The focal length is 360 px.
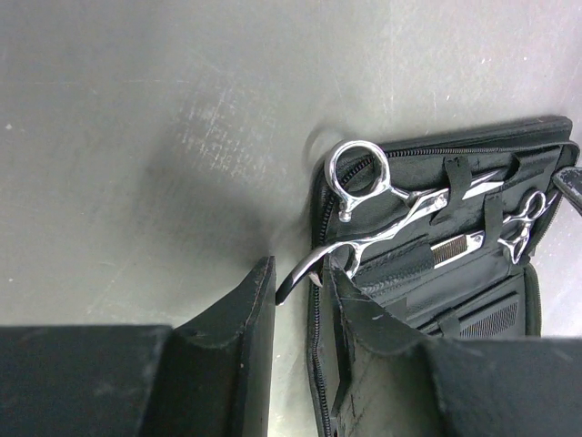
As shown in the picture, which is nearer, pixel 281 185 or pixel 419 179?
pixel 281 185

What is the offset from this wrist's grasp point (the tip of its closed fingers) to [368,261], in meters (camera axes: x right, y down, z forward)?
(0.035, 0.002, 0.027)

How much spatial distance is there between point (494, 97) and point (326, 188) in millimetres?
118

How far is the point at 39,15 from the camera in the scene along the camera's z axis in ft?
0.270

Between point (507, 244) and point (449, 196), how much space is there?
3.54 inches

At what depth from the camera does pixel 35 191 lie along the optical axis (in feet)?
0.312

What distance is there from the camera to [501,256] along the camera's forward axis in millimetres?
260

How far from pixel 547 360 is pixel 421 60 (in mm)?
149

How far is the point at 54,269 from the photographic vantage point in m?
0.105

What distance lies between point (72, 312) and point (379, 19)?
0.150 meters

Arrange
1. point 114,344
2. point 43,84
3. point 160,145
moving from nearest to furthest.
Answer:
point 114,344 → point 43,84 → point 160,145

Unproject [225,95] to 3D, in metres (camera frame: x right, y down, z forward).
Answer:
(-0.022, -0.040, 0.113)

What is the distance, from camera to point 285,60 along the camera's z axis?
12.0 cm

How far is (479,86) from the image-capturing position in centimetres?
18.2

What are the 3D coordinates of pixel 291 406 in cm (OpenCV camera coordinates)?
(-0.2, 10.8, 20.4)

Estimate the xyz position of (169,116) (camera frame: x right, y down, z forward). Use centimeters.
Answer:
(-3.8, -3.1, 10.7)

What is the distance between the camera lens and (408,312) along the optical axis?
219mm

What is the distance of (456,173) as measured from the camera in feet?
0.603

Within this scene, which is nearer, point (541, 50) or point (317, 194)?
point (317, 194)

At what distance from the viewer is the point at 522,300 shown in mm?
301

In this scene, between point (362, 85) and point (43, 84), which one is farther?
point (362, 85)

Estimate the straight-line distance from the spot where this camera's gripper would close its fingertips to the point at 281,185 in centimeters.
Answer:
3.5

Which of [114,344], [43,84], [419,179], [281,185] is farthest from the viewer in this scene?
[419,179]

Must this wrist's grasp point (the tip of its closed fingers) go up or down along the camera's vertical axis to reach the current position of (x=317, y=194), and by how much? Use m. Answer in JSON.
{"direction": "up", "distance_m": 0.029}

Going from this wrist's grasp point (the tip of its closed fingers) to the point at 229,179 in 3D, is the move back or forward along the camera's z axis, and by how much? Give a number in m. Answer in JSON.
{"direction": "back", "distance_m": 0.024}

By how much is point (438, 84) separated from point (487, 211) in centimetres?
8.8

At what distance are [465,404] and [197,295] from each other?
0.396 feet
